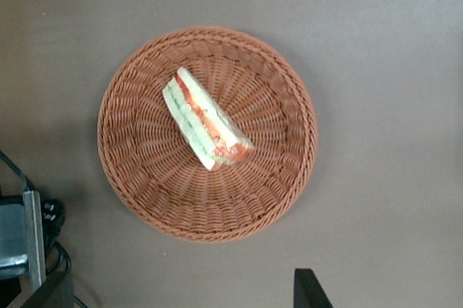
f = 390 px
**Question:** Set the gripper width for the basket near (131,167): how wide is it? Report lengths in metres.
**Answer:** Around 0.293 metres, I'd say.

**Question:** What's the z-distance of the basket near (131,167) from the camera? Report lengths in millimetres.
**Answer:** It's 549 millimetres away.

